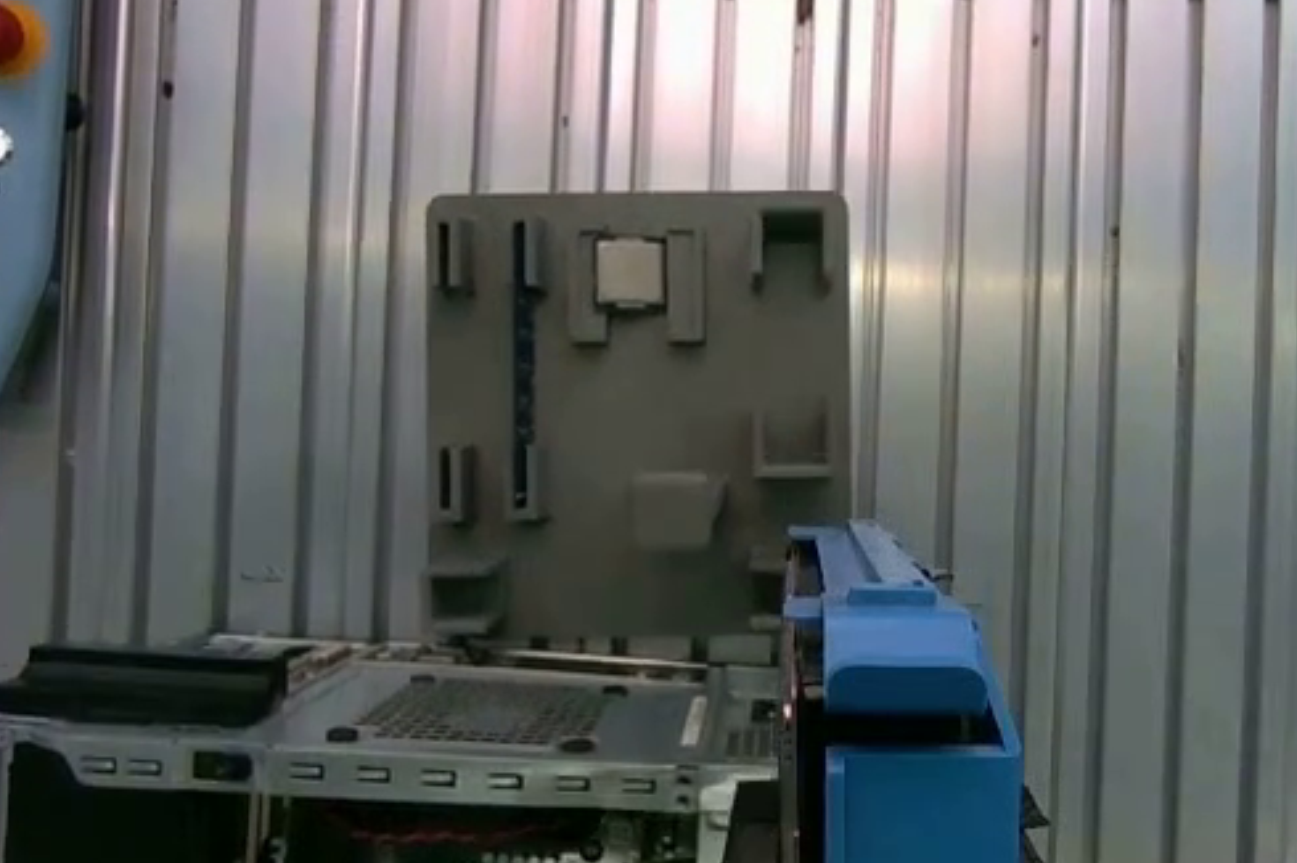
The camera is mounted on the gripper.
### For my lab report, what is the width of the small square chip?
1.2 inches

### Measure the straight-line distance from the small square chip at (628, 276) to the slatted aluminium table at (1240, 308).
12.1 inches

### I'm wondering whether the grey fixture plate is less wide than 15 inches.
yes

